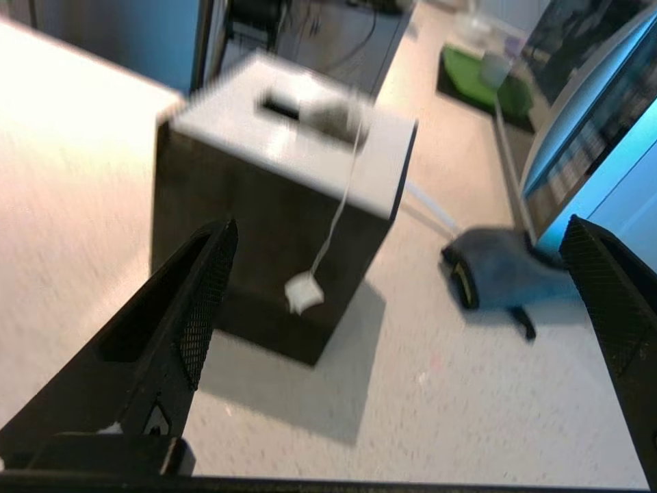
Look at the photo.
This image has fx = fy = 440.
For the point at [435, 107] and the point at [150, 411], how much farther from the camera is the first? Tell me briefly. Close to 0.699 m.
Can you tell me which is farther away, the point at [27, 171] or the point at [10, 292]? Tell me briefly. Farther: the point at [27, 171]
Quick one: the point at [231, 349] or the point at [353, 27], which is farther out from the camera? Tell me briefly. The point at [353, 27], I'd say.
the depth at the point at [641, 290]? Tell me briefly. Close to 0.089 m.
